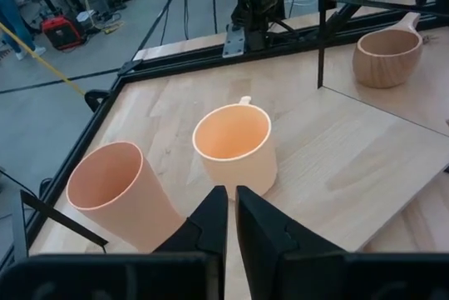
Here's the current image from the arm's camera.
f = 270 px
(1) Give your best guess for how wide the tan mug at (233,141) is.
Solution: 3.0 in
(2) Give the depth of the orange cup at (139,212) relative to the camera.
Solution: 9.6 in
(3) What would the tan mug at (233,141) measure tip to tip?
Solution: 4.5 in
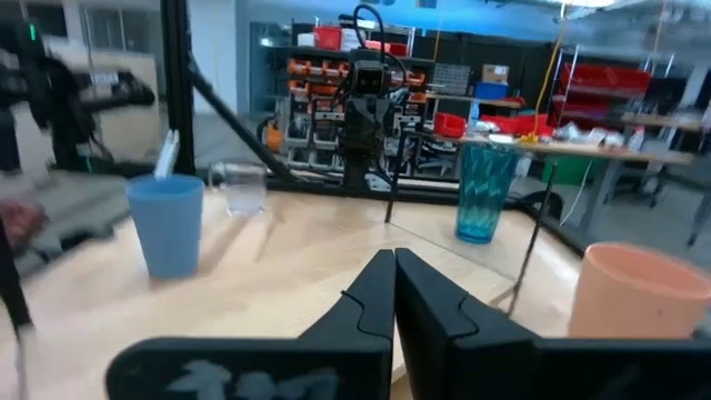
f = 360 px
(4) Give the depth of the orange cup at (642,290) relative to the camera.
Solution: 9.2 in
(5) What would the blue cup at (163,199) measure tip to tip?
Solution: 4.7 in
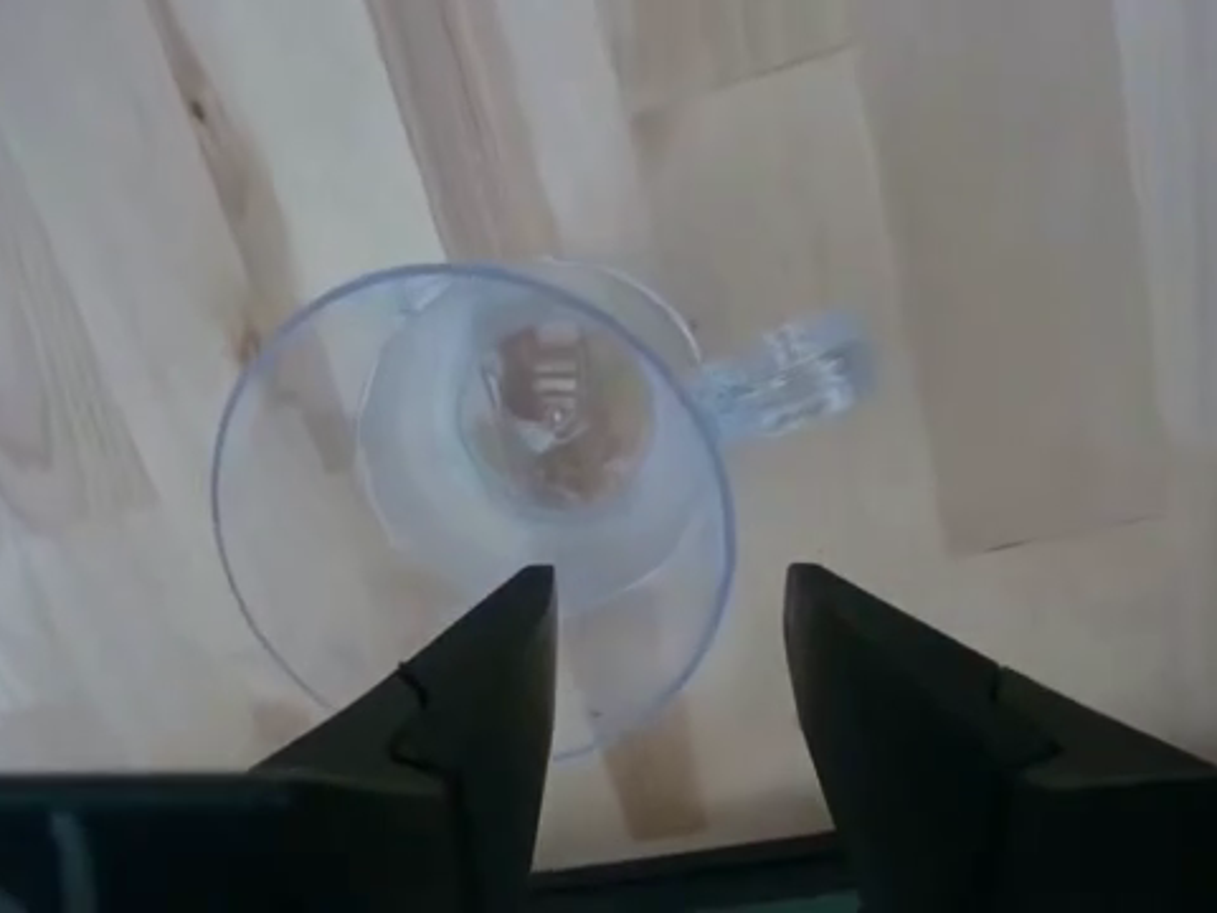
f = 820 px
(6) Give the depth of the handle relative to the camera.
Solution: 7.3 in
(7) What would the handle measure tip to tip?
Solution: 1.5 in
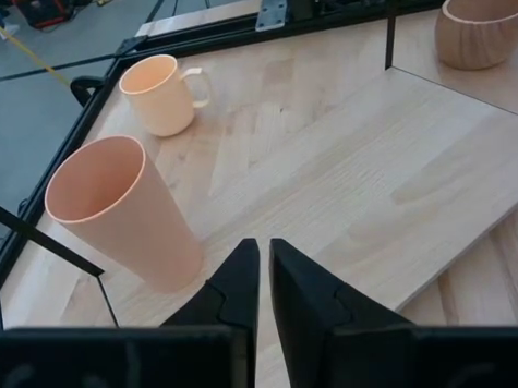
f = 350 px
(8) Give the depth of the tan mug at (155,88) relative to the camera.
Solution: 17.9 in
